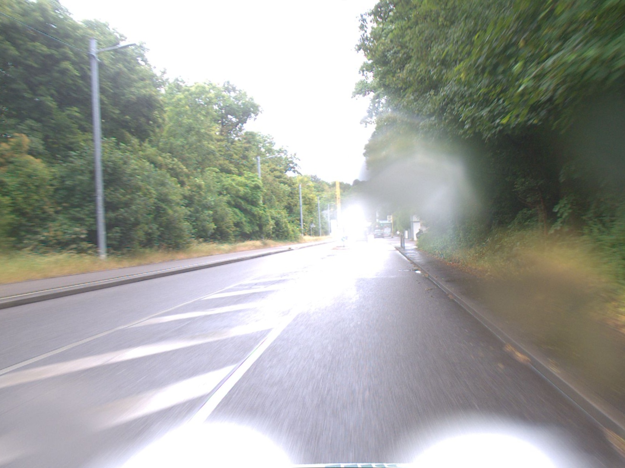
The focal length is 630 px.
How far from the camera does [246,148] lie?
7894cm

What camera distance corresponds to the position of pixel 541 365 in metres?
6.94

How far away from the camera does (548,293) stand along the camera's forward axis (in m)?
12.1

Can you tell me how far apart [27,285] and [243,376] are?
43.1ft

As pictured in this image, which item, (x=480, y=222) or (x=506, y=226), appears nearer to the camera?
(x=506, y=226)

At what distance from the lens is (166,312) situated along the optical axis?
12.0m

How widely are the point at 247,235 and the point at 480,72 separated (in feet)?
167

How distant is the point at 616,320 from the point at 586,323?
0.59 metres

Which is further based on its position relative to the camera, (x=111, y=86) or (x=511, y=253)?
(x=111, y=86)

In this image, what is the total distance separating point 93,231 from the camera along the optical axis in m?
28.2

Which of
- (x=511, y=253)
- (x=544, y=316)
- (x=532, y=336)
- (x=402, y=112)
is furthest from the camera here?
(x=402, y=112)

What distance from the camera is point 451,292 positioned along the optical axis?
15.4 meters

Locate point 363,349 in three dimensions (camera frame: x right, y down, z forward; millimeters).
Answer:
(662, 1443, 8256)

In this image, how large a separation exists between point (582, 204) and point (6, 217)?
760 inches

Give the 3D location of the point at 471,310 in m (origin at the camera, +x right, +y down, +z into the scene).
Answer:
(3.10, 1.42, 12.20)

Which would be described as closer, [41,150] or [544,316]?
[544,316]

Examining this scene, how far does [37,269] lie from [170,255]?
500 inches

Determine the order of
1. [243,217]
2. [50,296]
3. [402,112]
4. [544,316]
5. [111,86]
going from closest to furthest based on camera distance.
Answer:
[544,316] → [50,296] → [402,112] → [111,86] → [243,217]

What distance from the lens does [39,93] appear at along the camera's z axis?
89.5 feet

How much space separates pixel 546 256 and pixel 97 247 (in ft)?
61.2

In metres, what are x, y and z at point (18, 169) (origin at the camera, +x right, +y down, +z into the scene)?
(-11.16, -2.33, 24.52)

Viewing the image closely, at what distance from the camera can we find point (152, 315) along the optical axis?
38.6ft

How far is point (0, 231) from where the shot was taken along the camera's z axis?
22416 millimetres
